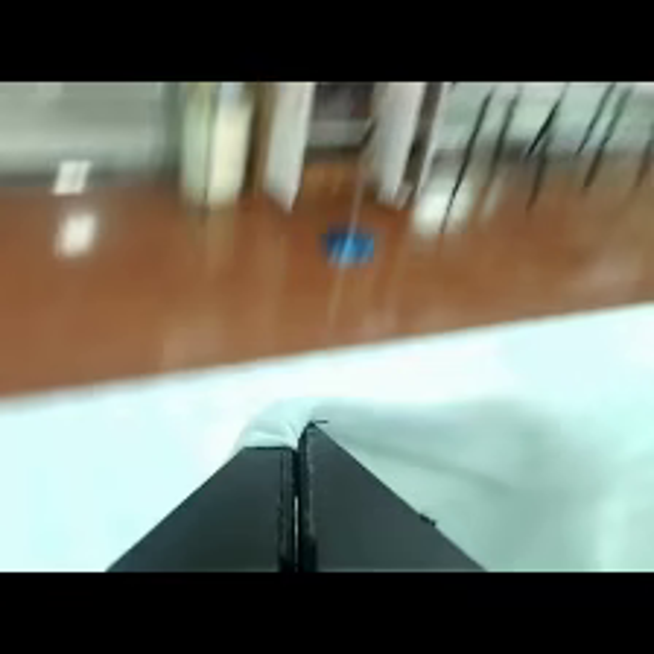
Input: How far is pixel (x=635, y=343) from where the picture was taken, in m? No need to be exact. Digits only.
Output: 1.27
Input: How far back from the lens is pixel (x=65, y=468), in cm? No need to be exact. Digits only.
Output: 85
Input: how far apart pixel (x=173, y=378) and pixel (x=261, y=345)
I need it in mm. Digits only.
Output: 165
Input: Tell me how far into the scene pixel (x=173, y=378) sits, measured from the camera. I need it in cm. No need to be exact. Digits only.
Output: 101
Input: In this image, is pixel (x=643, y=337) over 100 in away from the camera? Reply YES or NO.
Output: NO
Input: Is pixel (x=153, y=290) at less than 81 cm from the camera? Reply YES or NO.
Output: NO
